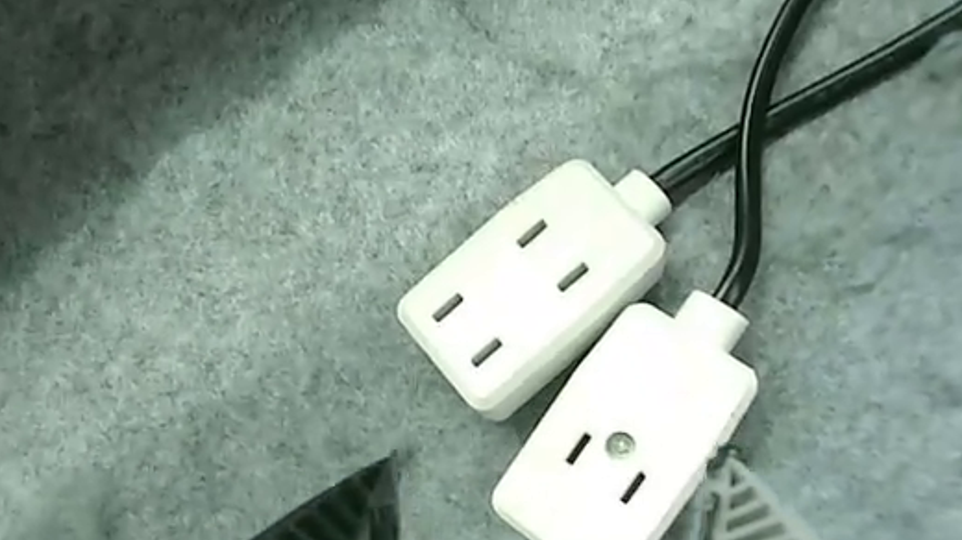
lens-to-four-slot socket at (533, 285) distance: 16 centimeters.
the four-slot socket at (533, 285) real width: 3 centimeters.
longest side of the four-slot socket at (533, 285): 6 centimeters.
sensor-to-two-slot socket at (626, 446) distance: 16 centimeters.
